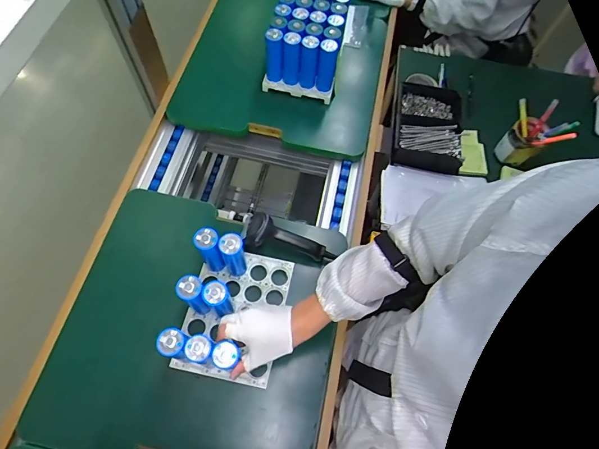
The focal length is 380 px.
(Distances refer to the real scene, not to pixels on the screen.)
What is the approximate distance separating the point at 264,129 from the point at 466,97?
532mm

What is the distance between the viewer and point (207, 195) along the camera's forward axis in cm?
132.5

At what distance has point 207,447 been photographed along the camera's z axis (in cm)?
65.1

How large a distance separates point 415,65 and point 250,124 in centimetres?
54.1

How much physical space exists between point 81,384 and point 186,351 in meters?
0.296

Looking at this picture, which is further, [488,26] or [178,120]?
[488,26]

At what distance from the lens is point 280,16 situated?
2.876 feet

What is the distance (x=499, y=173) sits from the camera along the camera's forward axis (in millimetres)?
964

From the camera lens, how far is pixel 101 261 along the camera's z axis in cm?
78.3

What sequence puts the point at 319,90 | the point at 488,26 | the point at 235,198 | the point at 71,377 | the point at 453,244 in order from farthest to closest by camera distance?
the point at 235,198, the point at 488,26, the point at 319,90, the point at 71,377, the point at 453,244

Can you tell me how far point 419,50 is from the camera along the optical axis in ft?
3.568

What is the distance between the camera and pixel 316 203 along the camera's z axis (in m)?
1.395

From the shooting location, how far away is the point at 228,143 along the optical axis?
3.468ft

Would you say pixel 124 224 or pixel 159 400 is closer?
pixel 159 400

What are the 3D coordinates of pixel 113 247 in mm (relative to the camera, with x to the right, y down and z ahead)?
(-392, 48, 793)

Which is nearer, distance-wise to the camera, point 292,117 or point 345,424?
point 345,424

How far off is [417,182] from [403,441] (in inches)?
24.10

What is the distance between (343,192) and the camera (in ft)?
2.929

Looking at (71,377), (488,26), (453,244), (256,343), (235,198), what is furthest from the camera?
(235,198)

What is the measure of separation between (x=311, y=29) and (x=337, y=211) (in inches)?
16.58

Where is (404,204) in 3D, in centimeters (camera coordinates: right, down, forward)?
(24.5, -4.8, 87.6)

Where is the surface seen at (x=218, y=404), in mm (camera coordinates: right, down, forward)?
(-147, 329, 685)

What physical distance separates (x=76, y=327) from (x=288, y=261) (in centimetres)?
43.5
